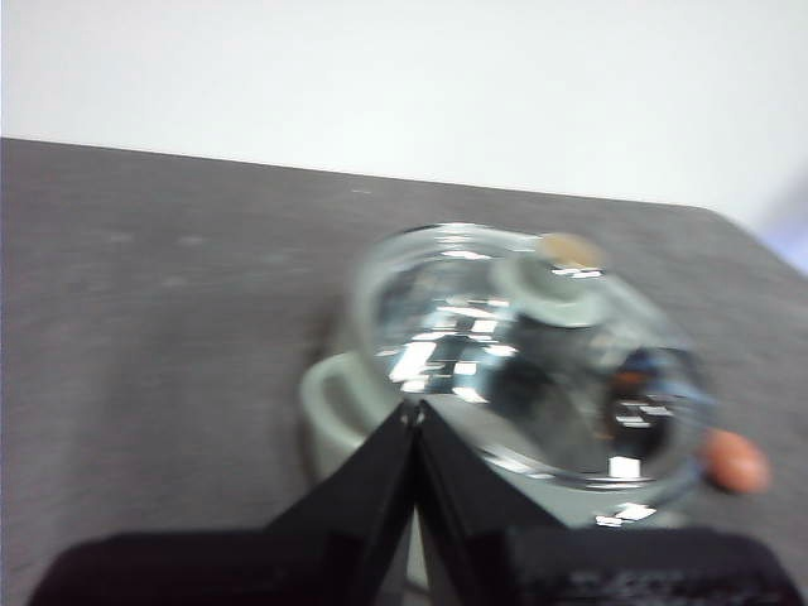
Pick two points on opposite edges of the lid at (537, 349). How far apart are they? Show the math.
Physical size ≈ 22.8 cm
Edge pixels: (393, 236), (682, 464)
Size in the image = √((682 - 393)² + (464 - 236)²) = 368 px
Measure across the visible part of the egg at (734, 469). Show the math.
Physical size ≈ 4.7 cm
Edge pixels: (728, 489), (745, 438)
Size in the image = √((745 - 728)² + (489 - 438)²) = 54 px
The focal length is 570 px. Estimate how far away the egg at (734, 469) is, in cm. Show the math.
Depth = focal length · physical size / size in the image = 570 · 4.7 / 54 = 49.6 cm
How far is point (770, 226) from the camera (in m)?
1.227
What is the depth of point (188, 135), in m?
0.727
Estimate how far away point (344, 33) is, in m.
0.708
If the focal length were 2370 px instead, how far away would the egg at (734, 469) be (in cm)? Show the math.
Depth = focal length · physical size / size in the image = 2370 · 4.7 / 54 = 206.3 cm
